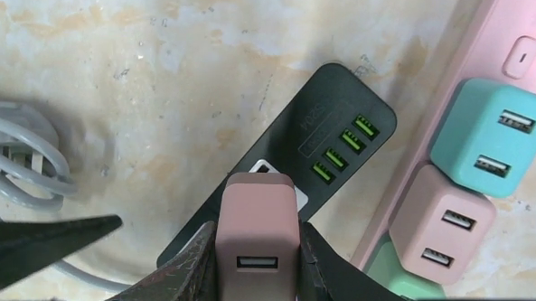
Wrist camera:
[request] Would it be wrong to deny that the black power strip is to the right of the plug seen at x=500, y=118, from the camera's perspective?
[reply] no
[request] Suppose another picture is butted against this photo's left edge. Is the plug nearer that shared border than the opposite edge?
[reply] no
